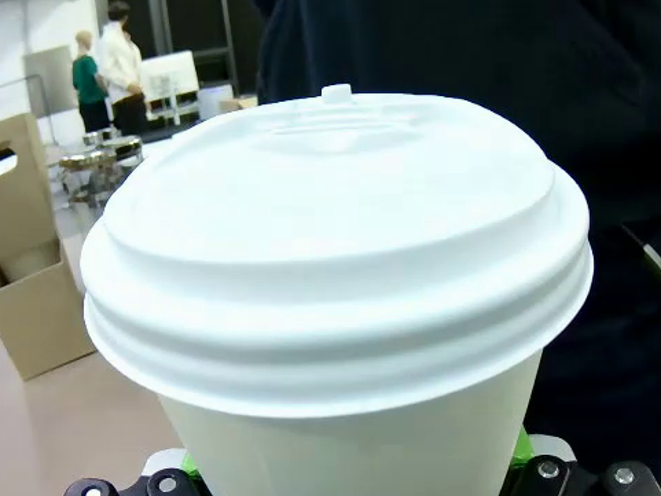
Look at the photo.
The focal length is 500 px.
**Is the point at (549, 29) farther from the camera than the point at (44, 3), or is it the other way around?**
The point at (44, 3).

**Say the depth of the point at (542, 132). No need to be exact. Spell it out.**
Twenty-five centimetres.

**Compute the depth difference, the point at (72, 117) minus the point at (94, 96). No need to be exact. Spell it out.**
One hundred thirty-six centimetres.

